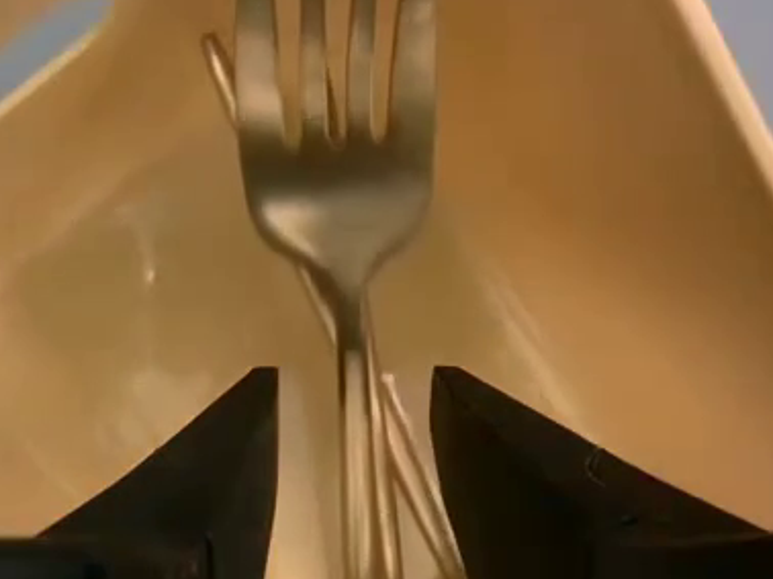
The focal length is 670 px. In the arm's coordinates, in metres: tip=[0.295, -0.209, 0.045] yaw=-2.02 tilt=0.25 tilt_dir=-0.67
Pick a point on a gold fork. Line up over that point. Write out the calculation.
Gold fork: at (342, 150)
Going straight down, the gripper lands at: (344, 347)
Offset right in the image ≈ -0.003 m
Offset up in the image ≈ 0.042 m
Image right, in the arm's axes = (cos(yaw), sin(yaw)) = (cos(-2.02), sin(-2.02)) = (-0.434, -0.901)
Image up, in the arm's axes = (-sin(yaw), cos(yaw)) = (0.901, -0.434)
Move = offset right * image right + offset up * image up = -0.003 * (-0.434, -0.901) + 0.042 * (0.901, -0.434) = (0.039, -0.016) m
Target = tip + move = (0.295, -0.209) + (0.039, -0.016) = (0.334, -0.225) m
Length of the move = sqrt(0.039^2 + (-0.016)^2) = 0.042 m
Already lined up (within 0.02 m)? 0.042 >= 0.02, so no
